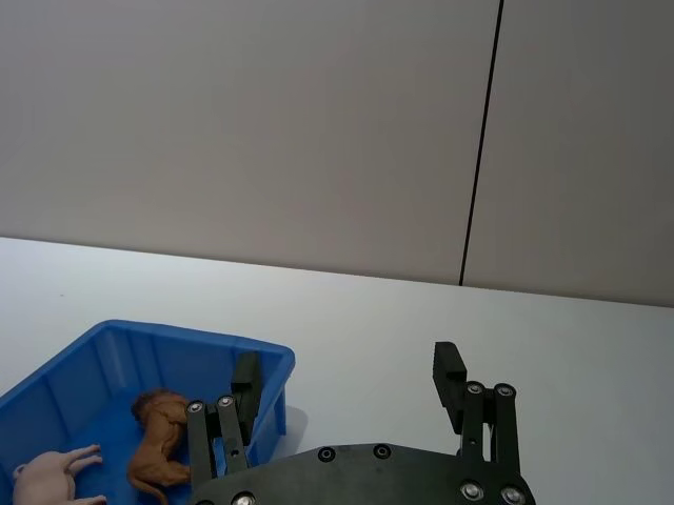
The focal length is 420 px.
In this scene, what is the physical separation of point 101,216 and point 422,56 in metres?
0.512

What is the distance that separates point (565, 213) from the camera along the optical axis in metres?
0.488

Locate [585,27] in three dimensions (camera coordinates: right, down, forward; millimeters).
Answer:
(250, -226, 411)

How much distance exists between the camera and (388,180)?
52.1 cm

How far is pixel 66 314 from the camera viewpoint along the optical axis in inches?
19.27

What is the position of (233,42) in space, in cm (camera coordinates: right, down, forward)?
(-12.1, -25.1, 49.0)

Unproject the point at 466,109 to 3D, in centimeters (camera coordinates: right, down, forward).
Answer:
(14.9, -16.3, 46.8)

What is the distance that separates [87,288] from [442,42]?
1.730 feet

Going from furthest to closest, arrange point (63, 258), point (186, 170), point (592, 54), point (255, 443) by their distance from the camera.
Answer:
point (63, 258)
point (186, 170)
point (592, 54)
point (255, 443)

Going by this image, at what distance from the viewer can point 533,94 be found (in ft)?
1.463

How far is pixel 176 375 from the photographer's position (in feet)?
1.157

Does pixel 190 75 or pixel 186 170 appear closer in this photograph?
pixel 190 75

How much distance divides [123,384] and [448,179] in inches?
16.19

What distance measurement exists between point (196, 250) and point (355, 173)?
0.893ft

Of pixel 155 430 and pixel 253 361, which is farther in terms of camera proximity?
pixel 155 430

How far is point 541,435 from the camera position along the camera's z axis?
0.339 meters

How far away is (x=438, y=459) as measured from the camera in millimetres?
108

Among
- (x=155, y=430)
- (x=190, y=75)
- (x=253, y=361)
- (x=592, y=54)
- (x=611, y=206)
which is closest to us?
(x=253, y=361)

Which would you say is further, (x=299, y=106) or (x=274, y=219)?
(x=274, y=219)

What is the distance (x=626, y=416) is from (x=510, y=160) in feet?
0.926

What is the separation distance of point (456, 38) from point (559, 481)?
42.4 cm

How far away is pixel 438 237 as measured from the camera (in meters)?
0.538

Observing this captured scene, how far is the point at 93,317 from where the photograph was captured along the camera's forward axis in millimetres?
484
